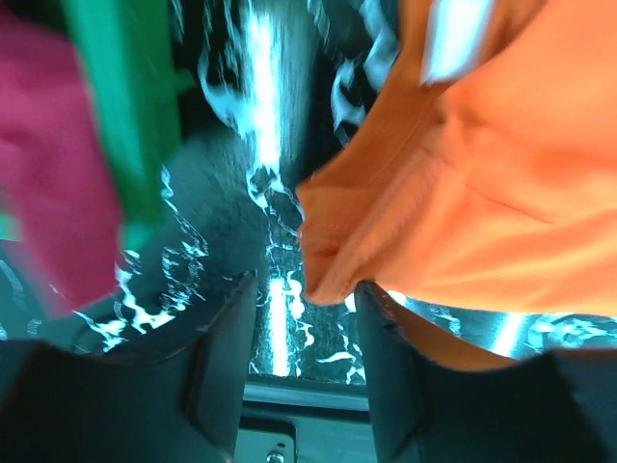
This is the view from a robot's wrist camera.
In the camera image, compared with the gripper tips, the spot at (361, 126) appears higher.
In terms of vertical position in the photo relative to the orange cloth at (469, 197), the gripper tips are further down.
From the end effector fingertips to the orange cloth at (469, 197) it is 2.9 in.
